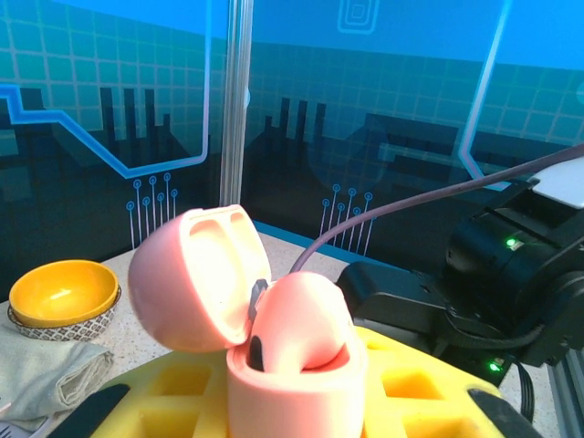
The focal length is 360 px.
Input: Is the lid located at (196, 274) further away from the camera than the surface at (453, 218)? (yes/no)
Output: No.
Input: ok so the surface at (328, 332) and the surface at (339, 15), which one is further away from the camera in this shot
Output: That would be the surface at (339, 15).
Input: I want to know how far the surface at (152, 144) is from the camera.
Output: Looks like 674 mm.
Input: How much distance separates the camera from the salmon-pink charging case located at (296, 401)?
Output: 44 mm or so.
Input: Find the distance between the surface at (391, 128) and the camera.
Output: I'd say 689 mm.
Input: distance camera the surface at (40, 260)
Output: 543 mm or so.
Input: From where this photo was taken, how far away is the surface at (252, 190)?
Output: Around 890 mm.
